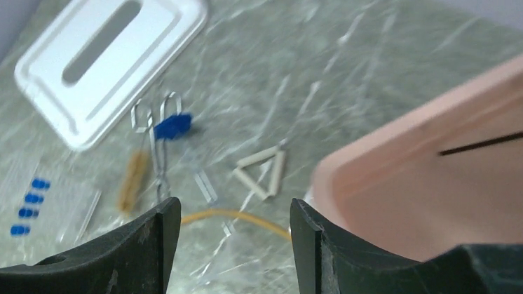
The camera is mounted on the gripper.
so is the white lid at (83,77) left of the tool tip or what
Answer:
Yes.
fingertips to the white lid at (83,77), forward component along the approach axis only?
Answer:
Along the gripper's pointing direction, the white lid at (83,77) lies ahead of the fingertips by 0.321 m.
